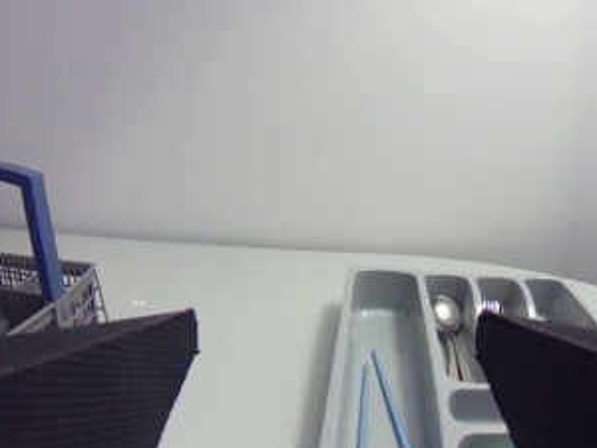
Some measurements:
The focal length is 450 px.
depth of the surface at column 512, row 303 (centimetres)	51.0
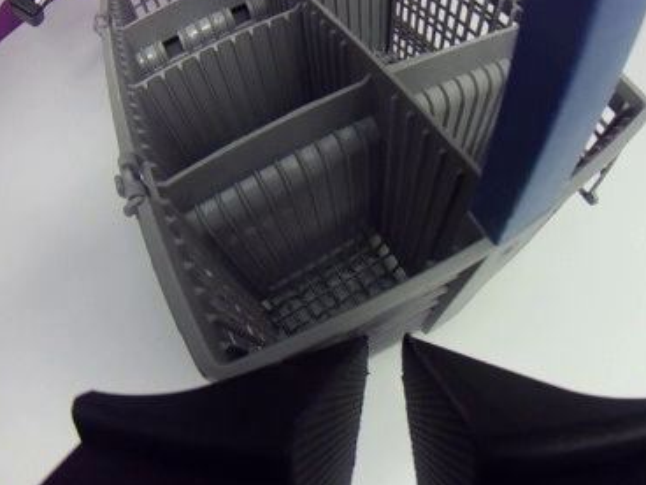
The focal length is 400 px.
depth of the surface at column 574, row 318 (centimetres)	18.0
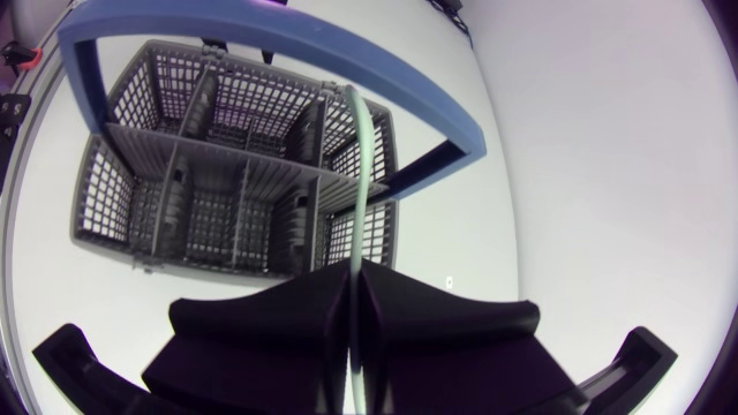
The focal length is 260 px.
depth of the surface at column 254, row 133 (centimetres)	25.7
